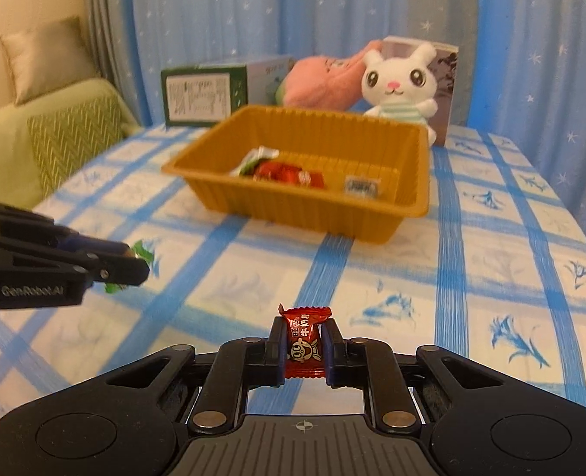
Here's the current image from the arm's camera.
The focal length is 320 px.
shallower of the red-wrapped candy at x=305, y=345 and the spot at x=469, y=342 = the red-wrapped candy at x=305, y=345
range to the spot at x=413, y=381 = 8 centimeters
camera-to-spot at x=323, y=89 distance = 55 centimeters
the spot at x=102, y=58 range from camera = 119 centimeters
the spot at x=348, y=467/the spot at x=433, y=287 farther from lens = the spot at x=433, y=287
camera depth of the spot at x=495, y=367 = 20 centimeters
